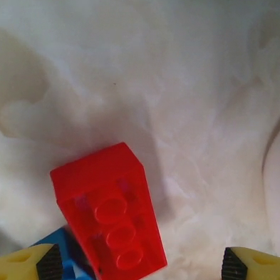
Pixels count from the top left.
distance from camera to the long red lego located at x=109, y=214 = 106 millimeters
the long red lego located at x=109, y=214 measured width = 31 millimeters
